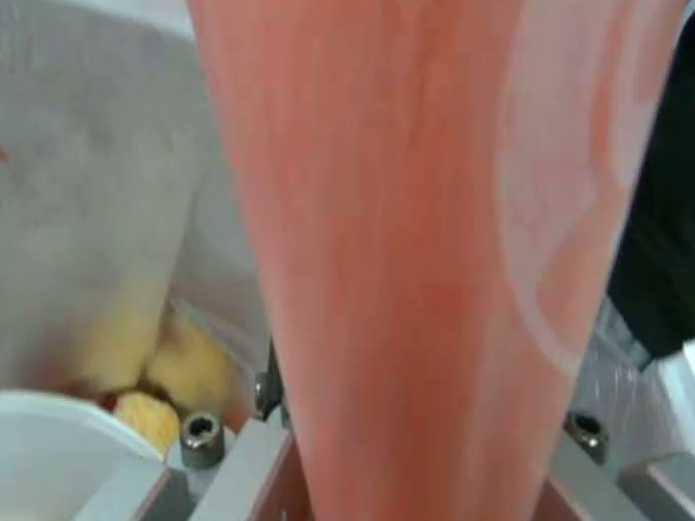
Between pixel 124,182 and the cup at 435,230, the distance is 25.0 centimetres.
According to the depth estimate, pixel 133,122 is 24.1 centimetres from the camera.
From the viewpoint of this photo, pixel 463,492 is 6.6 centimetres away.
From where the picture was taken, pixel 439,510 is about 6.6 centimetres away.
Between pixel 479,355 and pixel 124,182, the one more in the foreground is pixel 479,355.
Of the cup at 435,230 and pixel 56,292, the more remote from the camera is pixel 56,292.
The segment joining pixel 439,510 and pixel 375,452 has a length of 1.1 centimetres.
